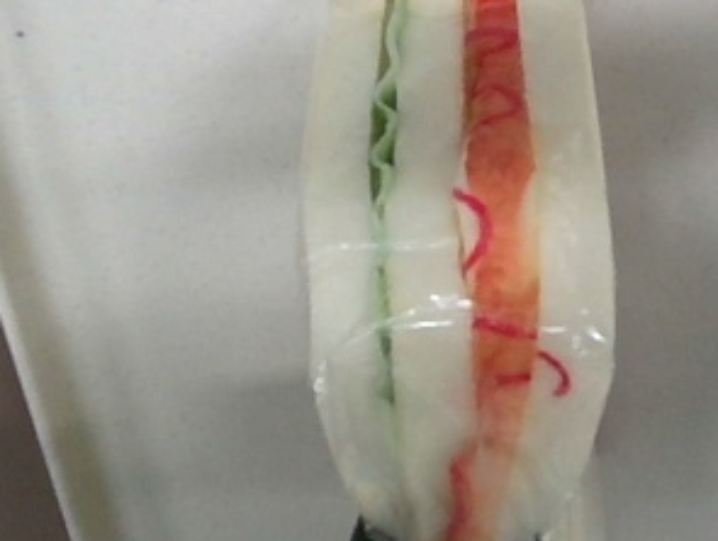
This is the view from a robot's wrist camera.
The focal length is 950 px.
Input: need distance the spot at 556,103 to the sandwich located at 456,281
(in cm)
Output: Roughly 3.5 centimeters.
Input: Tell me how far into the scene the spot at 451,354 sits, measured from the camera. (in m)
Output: I'd say 0.136 meters.
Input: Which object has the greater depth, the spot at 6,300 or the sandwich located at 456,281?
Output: It would be the spot at 6,300.
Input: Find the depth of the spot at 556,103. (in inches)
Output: 5.9 inches or so.
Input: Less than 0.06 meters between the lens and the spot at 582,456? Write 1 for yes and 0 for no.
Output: 0
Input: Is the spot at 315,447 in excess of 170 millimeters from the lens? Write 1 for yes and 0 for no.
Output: 1
